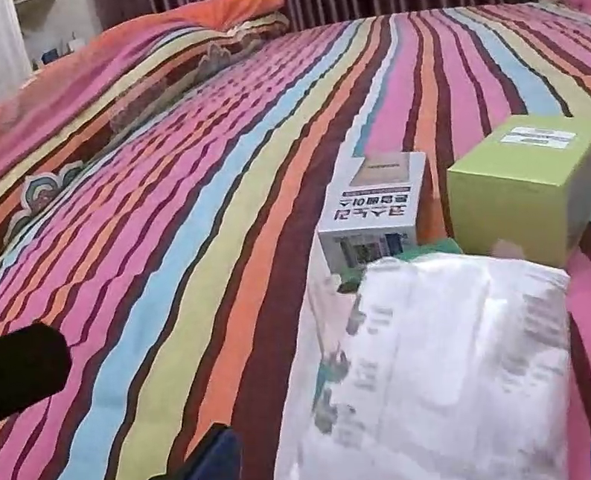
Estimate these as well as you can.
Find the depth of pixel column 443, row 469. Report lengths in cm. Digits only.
10.3

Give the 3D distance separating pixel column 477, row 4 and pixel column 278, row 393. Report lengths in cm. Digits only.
263.7

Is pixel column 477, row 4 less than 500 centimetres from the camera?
yep

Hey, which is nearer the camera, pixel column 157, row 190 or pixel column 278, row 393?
pixel column 278, row 393

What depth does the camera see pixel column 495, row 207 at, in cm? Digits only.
18.6

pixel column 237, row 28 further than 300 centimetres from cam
nope

